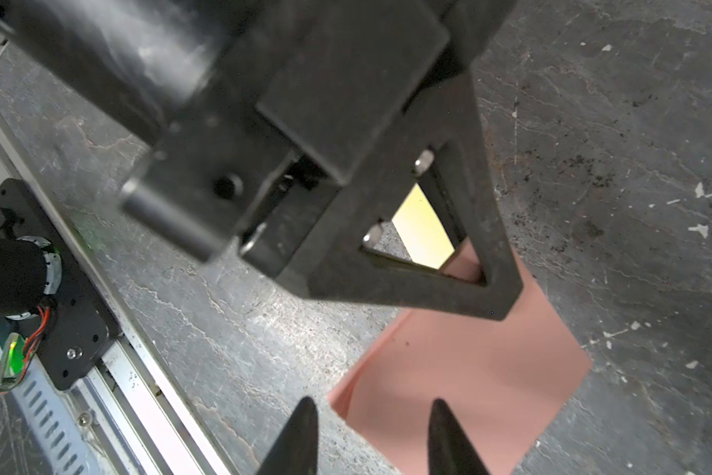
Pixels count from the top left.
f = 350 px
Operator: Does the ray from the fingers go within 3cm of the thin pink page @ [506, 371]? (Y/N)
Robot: N
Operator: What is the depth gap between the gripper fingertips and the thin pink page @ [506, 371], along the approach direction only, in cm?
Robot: about 2.5cm
